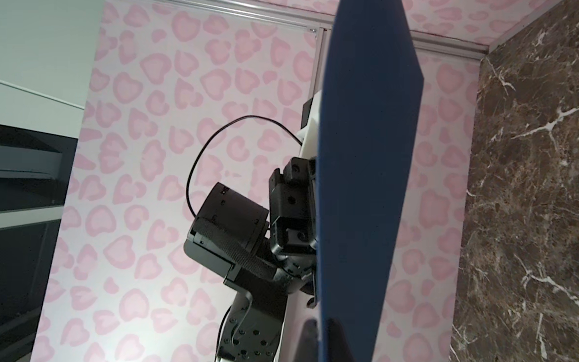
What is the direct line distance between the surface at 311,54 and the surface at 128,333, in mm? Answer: 756
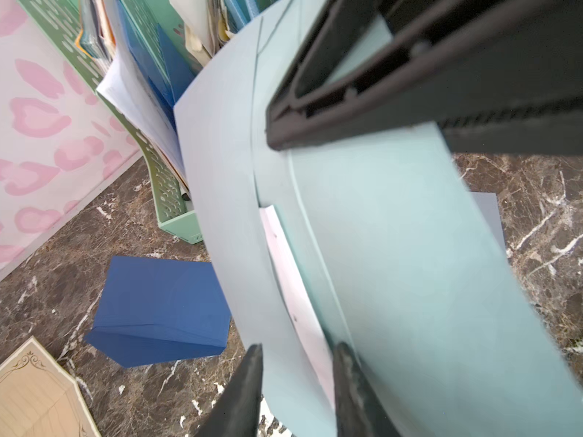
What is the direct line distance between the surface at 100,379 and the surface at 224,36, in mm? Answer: 456
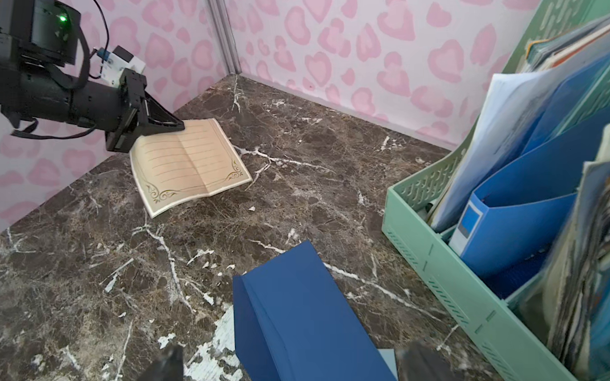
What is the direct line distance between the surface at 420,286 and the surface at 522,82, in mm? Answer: 262
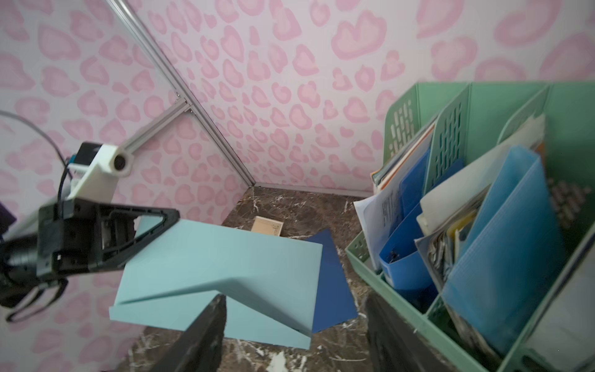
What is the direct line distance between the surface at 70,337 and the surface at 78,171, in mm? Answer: 619
